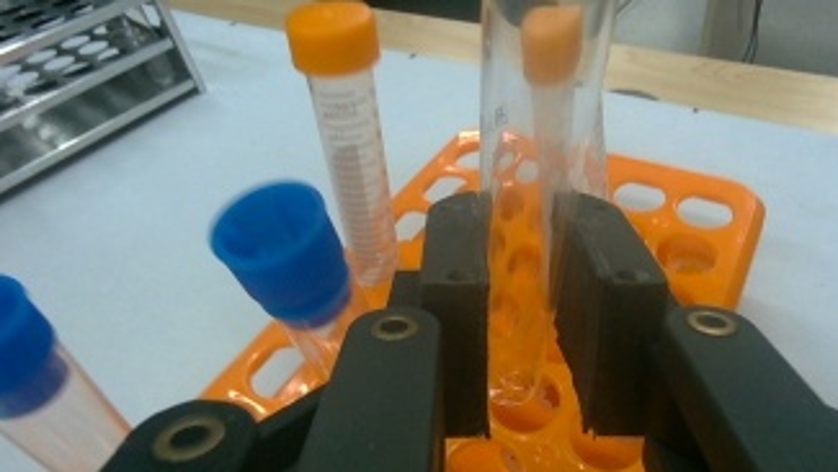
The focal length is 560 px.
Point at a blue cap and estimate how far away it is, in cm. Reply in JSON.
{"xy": [277, 243], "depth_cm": 8.0}
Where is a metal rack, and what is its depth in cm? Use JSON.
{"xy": [63, 58], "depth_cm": 33.2}
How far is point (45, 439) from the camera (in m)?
0.10
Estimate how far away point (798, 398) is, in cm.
6.0
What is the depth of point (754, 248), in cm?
17.9
